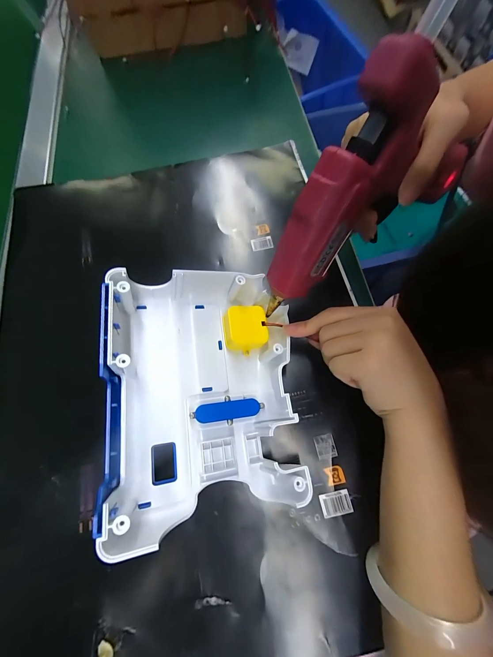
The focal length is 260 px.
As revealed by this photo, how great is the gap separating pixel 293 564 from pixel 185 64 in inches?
26.87

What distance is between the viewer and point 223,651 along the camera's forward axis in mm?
176

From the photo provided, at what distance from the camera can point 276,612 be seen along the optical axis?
182mm

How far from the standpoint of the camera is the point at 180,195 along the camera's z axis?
31.4cm

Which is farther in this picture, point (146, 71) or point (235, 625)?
point (146, 71)

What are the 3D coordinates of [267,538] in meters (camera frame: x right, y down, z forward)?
(0.016, 0.162, 0.200)

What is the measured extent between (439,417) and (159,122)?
658 millimetres

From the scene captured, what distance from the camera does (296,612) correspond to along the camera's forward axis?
0.183 metres

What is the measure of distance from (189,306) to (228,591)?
0.728ft

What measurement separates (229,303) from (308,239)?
0.341ft

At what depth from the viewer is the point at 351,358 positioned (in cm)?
17.0

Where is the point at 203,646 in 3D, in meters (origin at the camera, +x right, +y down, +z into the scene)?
(-0.029, 0.217, 0.177)

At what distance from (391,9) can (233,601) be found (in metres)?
2.760

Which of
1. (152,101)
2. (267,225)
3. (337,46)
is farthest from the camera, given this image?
(337,46)

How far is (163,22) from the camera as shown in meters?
0.389

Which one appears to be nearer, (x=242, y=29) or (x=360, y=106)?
(x=242, y=29)

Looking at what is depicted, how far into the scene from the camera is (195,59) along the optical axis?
0.436 metres

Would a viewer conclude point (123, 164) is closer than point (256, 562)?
No

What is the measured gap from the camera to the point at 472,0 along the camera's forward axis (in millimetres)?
1215

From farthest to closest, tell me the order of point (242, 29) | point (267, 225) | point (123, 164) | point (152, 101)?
point (123, 164) > point (152, 101) > point (242, 29) > point (267, 225)

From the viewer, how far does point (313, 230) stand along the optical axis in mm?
166

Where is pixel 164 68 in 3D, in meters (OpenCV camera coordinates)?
(-0.137, -0.434, 0.431)

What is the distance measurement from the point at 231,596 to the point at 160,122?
711mm
